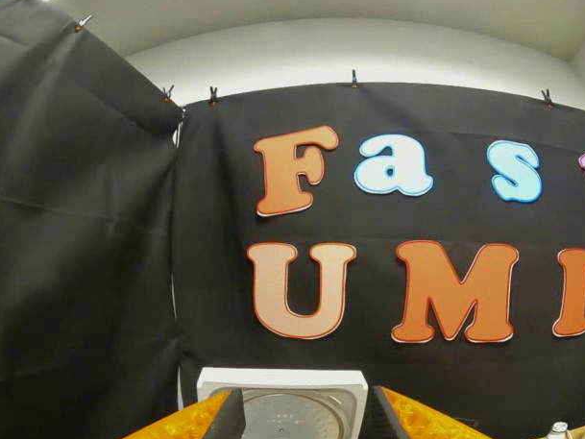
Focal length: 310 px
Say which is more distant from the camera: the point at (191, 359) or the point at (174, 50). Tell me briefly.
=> It would be the point at (174, 50).
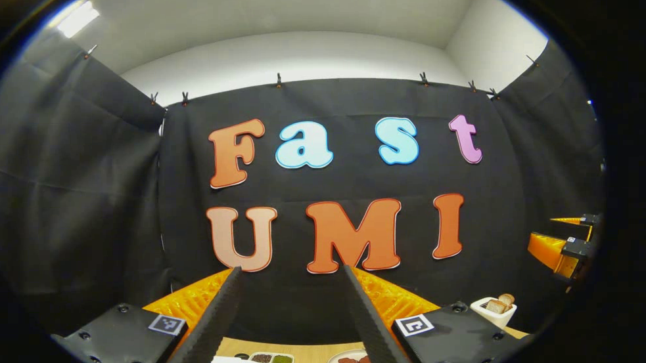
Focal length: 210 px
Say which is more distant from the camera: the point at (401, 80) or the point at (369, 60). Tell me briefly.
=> It would be the point at (369, 60).
